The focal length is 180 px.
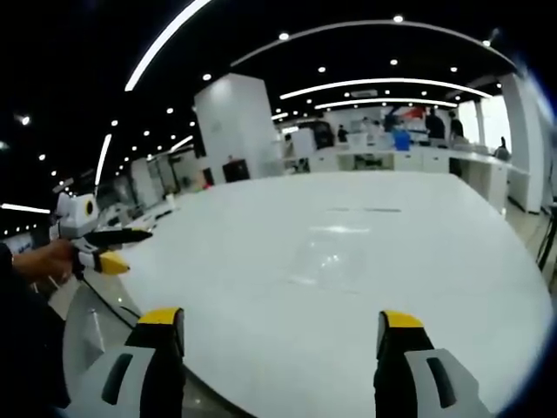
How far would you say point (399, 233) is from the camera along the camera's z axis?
362mm

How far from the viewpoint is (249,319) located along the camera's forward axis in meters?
0.259

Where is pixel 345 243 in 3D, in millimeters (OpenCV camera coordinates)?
(147, 53, 385)

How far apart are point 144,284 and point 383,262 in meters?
0.575

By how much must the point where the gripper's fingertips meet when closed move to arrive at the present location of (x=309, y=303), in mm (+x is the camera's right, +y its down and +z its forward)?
(37, 78, 140)

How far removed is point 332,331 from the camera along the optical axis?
0.212 meters

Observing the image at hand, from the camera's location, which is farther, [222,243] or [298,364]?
[222,243]

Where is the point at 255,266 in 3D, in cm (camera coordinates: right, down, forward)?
(-5.0, 10.1, 38.0)

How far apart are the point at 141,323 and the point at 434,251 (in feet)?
1.460

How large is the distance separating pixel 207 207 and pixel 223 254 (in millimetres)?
480

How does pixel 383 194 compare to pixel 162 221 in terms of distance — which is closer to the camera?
pixel 383 194

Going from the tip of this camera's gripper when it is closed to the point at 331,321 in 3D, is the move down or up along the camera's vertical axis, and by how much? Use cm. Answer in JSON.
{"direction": "down", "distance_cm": 9.1}

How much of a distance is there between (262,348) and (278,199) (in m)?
0.575

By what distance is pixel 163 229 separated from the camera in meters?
0.729

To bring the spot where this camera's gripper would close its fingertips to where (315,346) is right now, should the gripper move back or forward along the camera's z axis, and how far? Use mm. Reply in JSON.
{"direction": "forward", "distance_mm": 70}

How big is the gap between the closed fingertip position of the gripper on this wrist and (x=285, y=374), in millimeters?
141

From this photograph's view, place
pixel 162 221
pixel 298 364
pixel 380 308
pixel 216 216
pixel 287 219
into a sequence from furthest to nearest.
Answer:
pixel 162 221
pixel 216 216
pixel 287 219
pixel 380 308
pixel 298 364

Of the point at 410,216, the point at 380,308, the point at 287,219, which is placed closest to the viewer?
the point at 380,308

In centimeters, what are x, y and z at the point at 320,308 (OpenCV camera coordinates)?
(6.3, 13.6, 25.3)

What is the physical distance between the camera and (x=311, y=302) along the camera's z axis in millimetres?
268

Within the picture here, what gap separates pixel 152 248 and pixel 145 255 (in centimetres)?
4.7

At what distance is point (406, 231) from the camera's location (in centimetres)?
36.1

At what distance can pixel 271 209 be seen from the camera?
650 millimetres

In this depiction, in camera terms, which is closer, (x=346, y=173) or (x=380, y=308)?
(x=380, y=308)

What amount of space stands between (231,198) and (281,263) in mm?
600

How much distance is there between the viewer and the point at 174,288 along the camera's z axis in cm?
35.1

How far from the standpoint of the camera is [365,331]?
0.644 feet
